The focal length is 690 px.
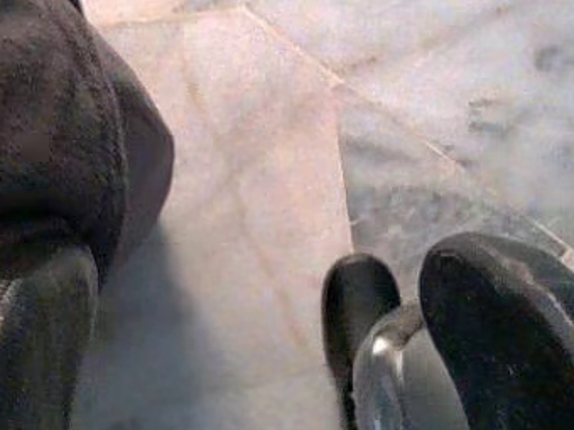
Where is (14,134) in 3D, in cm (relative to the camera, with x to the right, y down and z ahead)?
(-4.0, -1.2, 9.8)

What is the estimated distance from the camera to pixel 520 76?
2.066 ft

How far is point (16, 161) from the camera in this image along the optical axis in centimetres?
9.8

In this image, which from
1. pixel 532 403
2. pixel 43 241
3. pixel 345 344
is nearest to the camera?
pixel 532 403

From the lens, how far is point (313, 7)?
62.0cm

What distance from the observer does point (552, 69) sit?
63.0cm

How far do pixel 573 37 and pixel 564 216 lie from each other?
158mm

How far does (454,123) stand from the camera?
63.0cm

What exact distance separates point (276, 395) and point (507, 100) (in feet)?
1.10

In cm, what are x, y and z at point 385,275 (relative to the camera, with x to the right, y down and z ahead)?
(8.5, 5.3, 61.4)

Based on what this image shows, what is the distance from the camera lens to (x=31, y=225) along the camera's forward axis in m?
0.10

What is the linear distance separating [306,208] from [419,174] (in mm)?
105

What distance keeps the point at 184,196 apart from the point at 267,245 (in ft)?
0.29

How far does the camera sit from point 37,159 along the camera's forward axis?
102 mm

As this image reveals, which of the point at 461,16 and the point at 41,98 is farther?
the point at 461,16

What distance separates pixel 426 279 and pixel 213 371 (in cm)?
53.9

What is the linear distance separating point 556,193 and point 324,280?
0.22 meters

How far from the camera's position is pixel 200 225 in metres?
0.62

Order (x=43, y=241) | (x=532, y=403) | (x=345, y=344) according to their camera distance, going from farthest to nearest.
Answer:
(x=345, y=344) > (x=43, y=241) > (x=532, y=403)

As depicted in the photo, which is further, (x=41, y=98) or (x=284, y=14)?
(x=284, y=14)

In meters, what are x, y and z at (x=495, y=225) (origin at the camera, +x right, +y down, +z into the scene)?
(0.185, 0.009, 0.637)

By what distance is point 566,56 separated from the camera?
2.068 ft

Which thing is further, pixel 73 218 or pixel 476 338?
pixel 73 218
